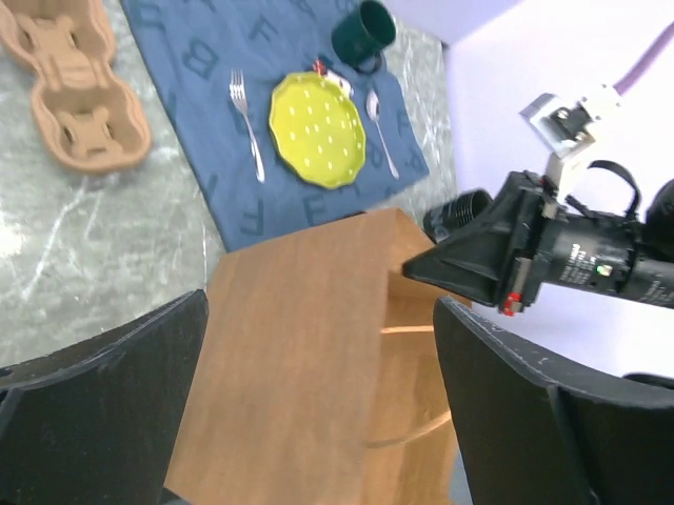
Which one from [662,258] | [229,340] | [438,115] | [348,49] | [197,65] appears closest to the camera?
[662,258]

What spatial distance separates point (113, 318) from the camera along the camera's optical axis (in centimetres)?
48.0

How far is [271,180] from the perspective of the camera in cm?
63.4

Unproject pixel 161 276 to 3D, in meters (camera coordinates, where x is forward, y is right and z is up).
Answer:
(0.520, -0.220, -0.027)

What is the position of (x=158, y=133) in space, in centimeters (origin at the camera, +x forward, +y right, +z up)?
(54.0, -23.3, 16.1)

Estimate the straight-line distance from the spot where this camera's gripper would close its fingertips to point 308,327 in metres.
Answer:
0.203

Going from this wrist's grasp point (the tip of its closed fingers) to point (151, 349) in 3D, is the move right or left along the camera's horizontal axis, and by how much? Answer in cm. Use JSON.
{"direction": "left", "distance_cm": 4.2}

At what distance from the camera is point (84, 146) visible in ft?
1.525

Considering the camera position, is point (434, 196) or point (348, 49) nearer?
point (348, 49)

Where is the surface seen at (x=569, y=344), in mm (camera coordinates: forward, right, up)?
(793, 453, -174)

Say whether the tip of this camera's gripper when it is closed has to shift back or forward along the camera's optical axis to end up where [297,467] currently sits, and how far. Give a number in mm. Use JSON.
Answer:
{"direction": "forward", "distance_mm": 139}

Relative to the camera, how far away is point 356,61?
760mm

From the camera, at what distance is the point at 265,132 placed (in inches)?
25.03

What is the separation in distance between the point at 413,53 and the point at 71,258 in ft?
2.618

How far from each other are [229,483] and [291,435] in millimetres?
74

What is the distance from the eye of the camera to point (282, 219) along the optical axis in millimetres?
636

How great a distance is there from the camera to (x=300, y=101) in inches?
26.84

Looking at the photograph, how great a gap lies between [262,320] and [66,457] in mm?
322

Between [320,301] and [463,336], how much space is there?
24.1 cm

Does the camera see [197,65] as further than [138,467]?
Yes

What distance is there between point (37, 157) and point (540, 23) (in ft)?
3.026

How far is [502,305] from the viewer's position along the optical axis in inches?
12.73

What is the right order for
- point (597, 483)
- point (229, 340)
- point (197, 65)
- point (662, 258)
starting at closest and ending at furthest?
point (597, 483), point (662, 258), point (229, 340), point (197, 65)

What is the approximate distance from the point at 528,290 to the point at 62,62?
501 millimetres

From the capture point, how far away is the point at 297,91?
0.679 meters

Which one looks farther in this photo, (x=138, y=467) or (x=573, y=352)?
(x=573, y=352)

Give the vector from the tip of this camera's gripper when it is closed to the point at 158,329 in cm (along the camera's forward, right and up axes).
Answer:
(-3.9, -4.2, -0.2)
